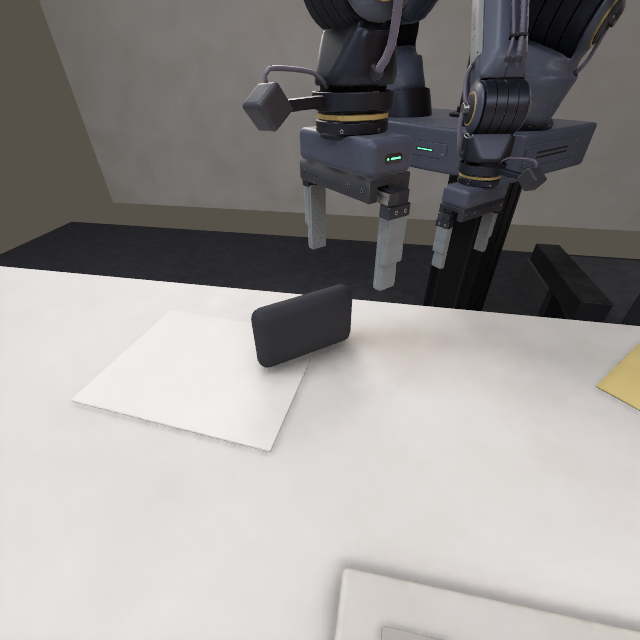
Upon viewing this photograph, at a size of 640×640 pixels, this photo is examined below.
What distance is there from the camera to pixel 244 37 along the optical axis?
2.473 meters

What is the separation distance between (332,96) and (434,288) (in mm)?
980

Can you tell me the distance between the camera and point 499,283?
2.082 m

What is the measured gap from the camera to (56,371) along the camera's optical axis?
453 millimetres

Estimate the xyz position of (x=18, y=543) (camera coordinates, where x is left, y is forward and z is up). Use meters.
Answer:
(0.255, 0.287, -0.189)

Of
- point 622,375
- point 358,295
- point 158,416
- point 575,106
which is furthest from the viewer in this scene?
point 575,106

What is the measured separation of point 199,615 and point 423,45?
3039 millimetres

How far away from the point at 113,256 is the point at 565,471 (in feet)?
9.177

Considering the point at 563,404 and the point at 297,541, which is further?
the point at 563,404

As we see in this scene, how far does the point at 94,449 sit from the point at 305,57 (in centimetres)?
294.8

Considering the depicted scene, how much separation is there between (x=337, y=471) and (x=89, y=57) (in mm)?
3801

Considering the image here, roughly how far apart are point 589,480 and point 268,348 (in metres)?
0.356

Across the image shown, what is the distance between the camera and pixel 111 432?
375mm

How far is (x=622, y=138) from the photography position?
7.875 ft

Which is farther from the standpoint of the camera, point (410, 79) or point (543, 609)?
point (410, 79)

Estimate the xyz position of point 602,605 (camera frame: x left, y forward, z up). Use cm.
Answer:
(-20.8, 25.0, -21.0)

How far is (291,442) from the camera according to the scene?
36.2cm

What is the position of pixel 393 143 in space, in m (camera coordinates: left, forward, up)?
(-0.058, 0.270, 0.140)

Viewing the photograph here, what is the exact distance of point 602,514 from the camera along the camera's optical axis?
0.301 meters

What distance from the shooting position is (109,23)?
258.0 centimetres

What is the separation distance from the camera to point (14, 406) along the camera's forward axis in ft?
1.331

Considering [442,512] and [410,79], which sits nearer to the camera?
[442,512]

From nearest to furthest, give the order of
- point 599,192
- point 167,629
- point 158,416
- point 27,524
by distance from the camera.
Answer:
point 167,629, point 27,524, point 158,416, point 599,192
